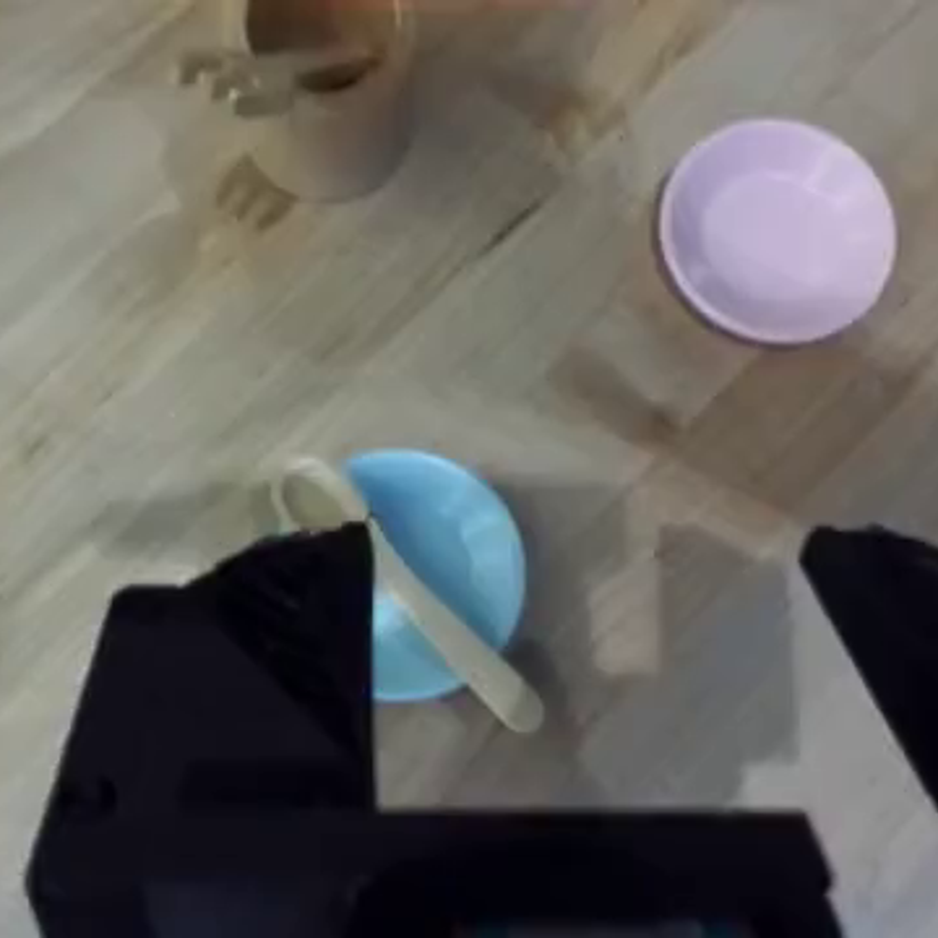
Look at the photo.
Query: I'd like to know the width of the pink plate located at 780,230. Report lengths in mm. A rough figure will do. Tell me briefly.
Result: roughly 79 millimeters
